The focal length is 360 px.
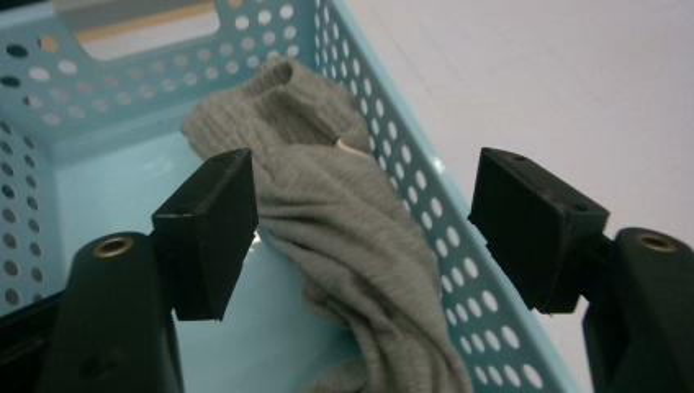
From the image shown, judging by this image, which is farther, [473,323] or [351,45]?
[351,45]

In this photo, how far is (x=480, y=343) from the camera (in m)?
0.17

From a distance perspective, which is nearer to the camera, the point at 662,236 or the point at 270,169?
the point at 662,236

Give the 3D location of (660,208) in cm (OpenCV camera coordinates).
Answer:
(21.4, 0.8, 24.1)

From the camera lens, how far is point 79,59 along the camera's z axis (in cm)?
21.0

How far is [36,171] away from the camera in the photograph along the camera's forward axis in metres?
0.22

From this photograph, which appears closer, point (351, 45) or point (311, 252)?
point (311, 252)

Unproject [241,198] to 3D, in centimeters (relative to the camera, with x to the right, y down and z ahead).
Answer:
(-2.8, 0.0, 9.4)

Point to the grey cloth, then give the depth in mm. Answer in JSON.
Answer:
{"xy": [352, 221], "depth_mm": 159}

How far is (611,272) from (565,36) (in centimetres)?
32.0

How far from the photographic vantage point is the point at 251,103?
7.95 inches

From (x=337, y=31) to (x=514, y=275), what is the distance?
6.68 inches

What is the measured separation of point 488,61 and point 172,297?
0.30m

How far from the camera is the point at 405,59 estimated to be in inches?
11.52

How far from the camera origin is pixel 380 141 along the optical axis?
198 millimetres

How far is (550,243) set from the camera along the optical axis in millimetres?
77

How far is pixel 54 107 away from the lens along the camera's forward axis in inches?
8.88

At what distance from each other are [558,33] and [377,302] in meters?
0.30
